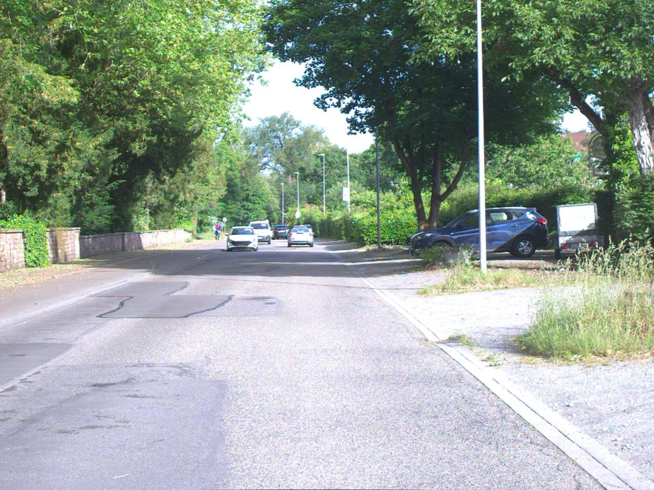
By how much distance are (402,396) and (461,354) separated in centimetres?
394

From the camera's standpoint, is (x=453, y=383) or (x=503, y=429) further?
(x=453, y=383)

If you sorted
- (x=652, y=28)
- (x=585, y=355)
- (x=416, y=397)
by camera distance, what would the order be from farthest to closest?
1. (x=652, y=28)
2. (x=585, y=355)
3. (x=416, y=397)

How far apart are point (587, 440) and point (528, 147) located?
56.8 meters

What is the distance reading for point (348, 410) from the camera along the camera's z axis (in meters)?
11.1

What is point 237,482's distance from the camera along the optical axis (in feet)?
26.5

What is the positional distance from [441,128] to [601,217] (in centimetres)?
1355

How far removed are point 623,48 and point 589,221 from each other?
1058cm

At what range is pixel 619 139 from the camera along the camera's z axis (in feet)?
142

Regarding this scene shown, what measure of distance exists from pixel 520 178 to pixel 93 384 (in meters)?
54.2

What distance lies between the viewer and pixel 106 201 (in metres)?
66.5

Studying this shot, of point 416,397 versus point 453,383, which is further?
point 453,383

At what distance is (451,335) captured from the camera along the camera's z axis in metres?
18.6

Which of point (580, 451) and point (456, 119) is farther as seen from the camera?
point (456, 119)

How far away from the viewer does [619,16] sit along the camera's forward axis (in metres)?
31.0

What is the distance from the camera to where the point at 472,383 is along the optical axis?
13018 mm

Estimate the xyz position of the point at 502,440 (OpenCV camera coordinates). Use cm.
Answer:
(120, 133, 960)

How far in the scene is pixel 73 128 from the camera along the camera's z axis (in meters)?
49.9

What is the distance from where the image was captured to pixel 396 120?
2312 inches

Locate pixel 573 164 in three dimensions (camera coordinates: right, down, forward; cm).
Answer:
(1167, -377, 6639)

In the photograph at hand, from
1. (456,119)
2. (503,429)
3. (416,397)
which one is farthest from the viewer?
(456,119)

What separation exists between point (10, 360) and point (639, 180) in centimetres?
3077

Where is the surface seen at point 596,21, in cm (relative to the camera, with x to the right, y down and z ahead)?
(592, -489, 3077)
